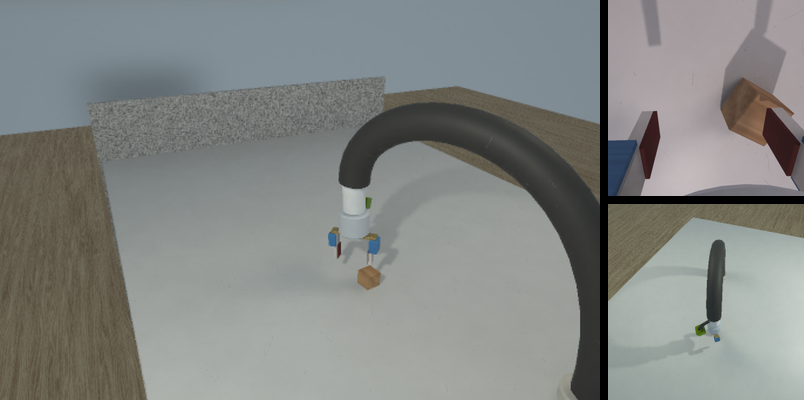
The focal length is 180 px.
Depth to the block at (749,110), please. Roughly is fine. Answer in a sentence.

The camera is 0.12 metres from the block at (749,110).

Depth to point (735,1), please. Roughly is fine. Answer in a sentence.

The camera is 0.12 metres from point (735,1).

Depth to point (737,177), please. Roughly is fine. Answer in a sentence.

The camera is 0.19 metres from point (737,177).

Depth to point (749,44), please. Roughly is fine. Answer in a sentence.

The camera is 0.13 metres from point (749,44).

